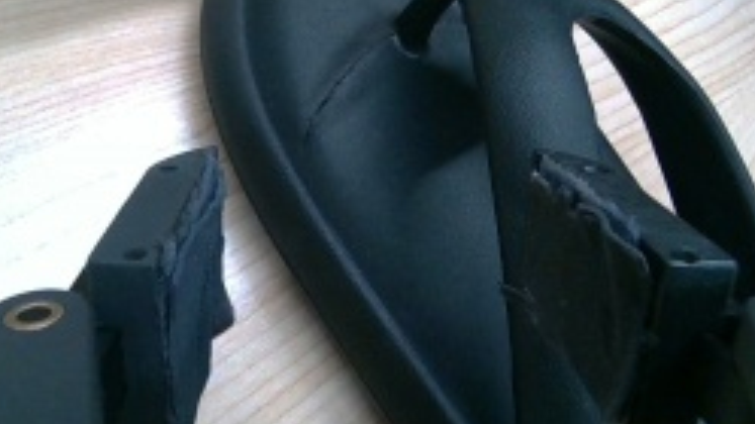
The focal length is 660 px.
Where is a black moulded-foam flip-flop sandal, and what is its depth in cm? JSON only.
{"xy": [395, 80], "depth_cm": 19.4}
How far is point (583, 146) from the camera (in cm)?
14.5
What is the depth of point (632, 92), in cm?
18.9
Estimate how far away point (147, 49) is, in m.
0.185
